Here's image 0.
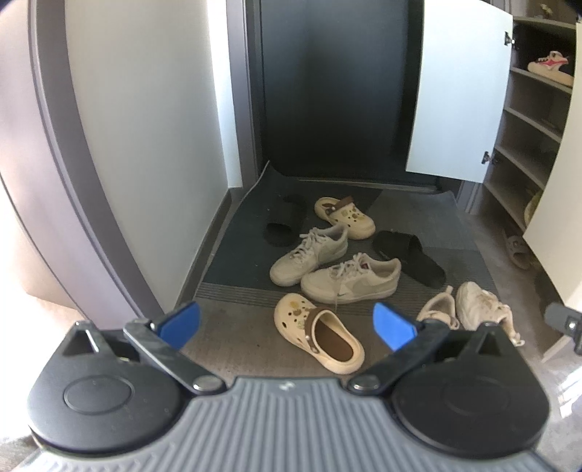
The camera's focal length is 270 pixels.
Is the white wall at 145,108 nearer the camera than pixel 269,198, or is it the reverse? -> The white wall at 145,108.
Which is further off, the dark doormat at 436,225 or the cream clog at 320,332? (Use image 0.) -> The dark doormat.
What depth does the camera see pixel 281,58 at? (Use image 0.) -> 35.3 inches.
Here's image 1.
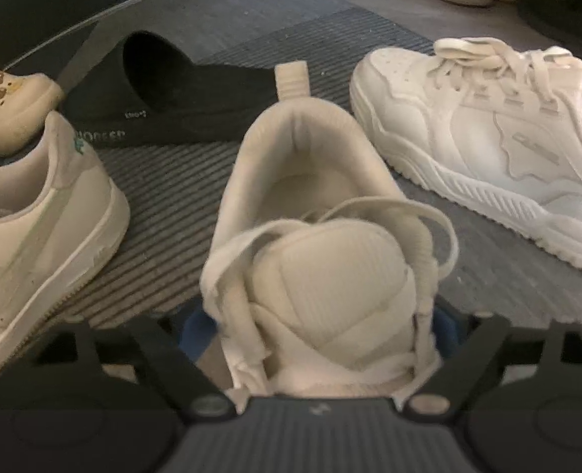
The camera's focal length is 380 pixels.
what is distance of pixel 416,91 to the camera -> 9.8 inches.
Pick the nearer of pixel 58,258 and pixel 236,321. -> Pixel 236,321.
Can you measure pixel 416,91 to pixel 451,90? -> 1.1 inches.
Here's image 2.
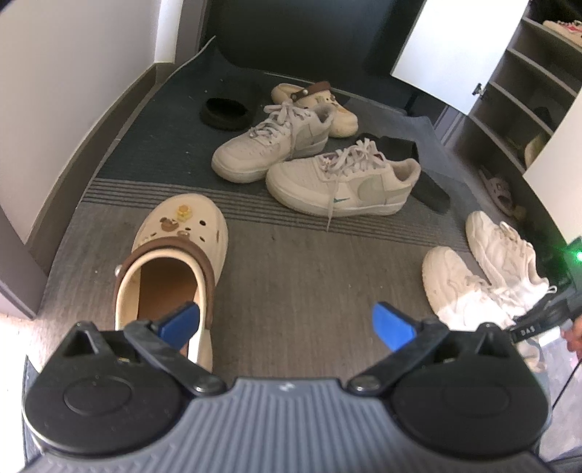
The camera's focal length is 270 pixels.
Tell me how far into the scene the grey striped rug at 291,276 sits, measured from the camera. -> 14.1 inches.
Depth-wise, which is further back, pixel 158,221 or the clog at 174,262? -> Pixel 158,221.
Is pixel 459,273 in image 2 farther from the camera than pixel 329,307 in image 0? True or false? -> False.
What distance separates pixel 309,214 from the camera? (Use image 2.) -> 17.2 inches.
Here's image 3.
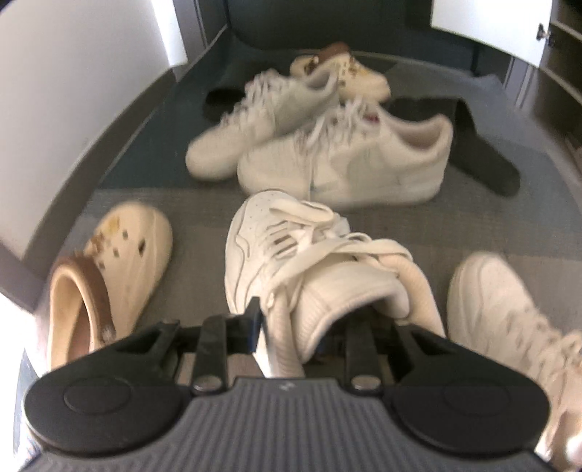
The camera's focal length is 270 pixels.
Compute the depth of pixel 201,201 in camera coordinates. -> 13.9 inches.
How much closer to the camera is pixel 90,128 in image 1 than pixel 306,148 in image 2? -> 6.6 inches.
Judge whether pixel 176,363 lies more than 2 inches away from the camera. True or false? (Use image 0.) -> True.
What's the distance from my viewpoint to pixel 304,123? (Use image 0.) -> 42.2 inches.
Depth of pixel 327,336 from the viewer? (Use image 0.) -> 23.7 inches.
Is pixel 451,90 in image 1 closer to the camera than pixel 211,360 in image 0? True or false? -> True.
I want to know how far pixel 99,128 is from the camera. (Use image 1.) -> 12.7 inches.
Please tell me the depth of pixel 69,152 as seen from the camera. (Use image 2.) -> 11.2 inches.
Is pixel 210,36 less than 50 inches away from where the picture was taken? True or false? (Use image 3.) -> True.
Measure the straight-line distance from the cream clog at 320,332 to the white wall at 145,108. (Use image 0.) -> 24.8 inches.
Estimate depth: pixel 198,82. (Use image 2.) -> 24.0 inches.
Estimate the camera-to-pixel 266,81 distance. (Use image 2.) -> 29.8 inches.
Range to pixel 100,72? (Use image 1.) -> 12.3 inches.
